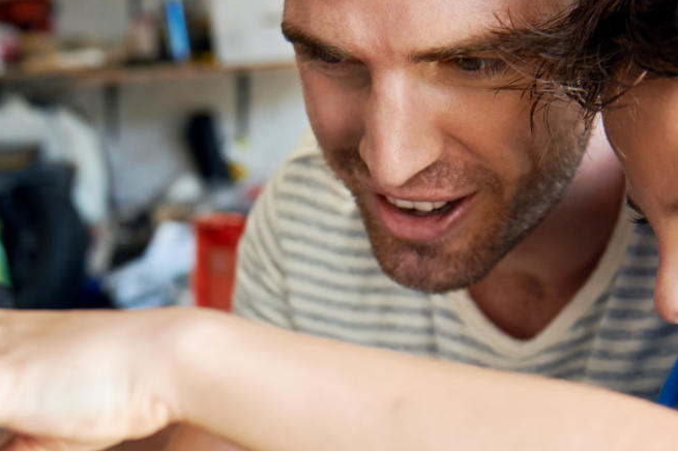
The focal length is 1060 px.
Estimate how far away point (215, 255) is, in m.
2.150
